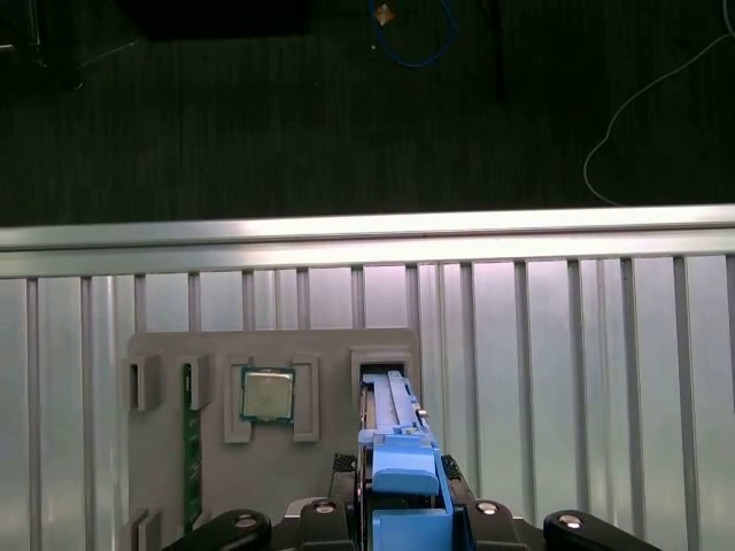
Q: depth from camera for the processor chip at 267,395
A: 0.308 metres
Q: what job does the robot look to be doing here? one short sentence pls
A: It seems to be picking or placing computer parts in a grey holder.
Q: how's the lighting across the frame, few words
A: dark at the top, brighter below
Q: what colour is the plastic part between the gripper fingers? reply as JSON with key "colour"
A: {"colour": "blue"}
